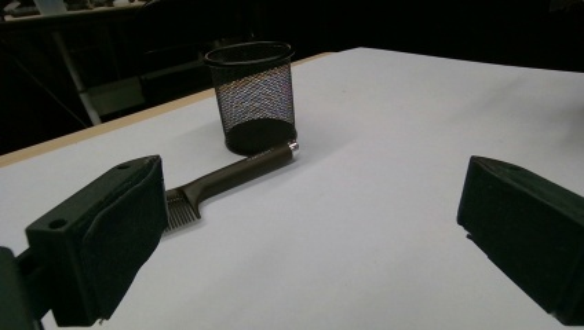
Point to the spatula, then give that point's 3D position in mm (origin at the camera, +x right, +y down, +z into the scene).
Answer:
(227,182), at (-58, 15, 268)

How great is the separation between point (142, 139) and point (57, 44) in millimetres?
1310

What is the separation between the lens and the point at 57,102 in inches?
58.18

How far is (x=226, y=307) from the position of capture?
17.6 centimetres

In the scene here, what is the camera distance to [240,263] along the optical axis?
0.203m

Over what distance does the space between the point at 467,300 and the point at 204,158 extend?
26.1cm

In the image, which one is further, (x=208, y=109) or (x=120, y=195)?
(x=208, y=109)

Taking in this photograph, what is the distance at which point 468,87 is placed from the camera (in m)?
0.446

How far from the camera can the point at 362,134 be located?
13.50 inches

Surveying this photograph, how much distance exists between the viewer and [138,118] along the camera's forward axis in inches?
18.81

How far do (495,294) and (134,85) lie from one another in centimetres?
173.4

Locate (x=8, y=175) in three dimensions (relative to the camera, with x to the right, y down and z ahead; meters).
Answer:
(-0.304, 0.011, 0.319)

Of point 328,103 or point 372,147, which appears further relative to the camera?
point 328,103

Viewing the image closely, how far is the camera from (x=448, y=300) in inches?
6.72

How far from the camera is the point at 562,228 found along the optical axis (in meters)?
0.061

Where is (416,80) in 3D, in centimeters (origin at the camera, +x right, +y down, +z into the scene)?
(20.2, -13.8, 48.4)

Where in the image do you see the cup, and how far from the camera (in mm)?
[252, 96], 282 mm

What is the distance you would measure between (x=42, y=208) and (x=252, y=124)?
204mm

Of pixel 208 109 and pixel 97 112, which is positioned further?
pixel 97 112
